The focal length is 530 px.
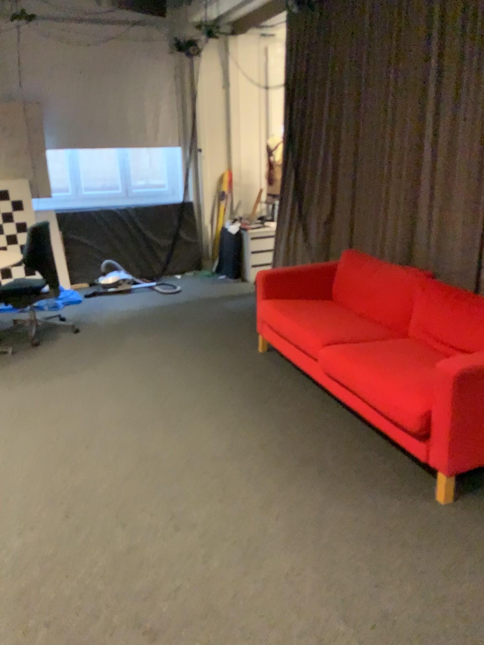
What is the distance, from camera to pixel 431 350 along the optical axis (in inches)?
114

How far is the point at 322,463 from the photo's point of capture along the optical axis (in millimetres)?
2598

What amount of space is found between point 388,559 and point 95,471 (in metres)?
1.41

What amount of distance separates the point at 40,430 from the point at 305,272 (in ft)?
7.08

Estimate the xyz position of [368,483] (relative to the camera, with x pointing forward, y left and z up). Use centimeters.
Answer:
(243, -59, -78)

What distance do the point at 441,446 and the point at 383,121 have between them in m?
2.69

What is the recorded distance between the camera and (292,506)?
2.30m

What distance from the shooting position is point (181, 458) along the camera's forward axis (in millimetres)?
2678

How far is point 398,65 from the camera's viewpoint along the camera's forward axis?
373 centimetres

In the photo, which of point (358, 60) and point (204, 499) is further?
point (358, 60)

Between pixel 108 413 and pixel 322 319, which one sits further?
pixel 322 319

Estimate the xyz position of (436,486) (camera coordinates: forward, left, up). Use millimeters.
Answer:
(2260, -836, -732)

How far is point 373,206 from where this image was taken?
167 inches

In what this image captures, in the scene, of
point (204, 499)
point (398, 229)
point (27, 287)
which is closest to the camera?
point (204, 499)

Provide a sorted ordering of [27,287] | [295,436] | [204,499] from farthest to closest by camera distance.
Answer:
[27,287], [295,436], [204,499]

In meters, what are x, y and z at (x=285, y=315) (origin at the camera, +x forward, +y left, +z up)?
(3.61, -0.30, 0.00)

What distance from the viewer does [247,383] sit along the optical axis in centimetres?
354

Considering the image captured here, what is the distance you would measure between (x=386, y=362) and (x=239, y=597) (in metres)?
1.36

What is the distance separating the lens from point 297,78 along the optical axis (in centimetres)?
486

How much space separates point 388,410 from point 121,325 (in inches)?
113

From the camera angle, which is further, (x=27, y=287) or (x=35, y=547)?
(x=27, y=287)

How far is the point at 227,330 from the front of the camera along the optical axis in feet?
15.0

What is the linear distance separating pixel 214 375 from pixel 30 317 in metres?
1.96
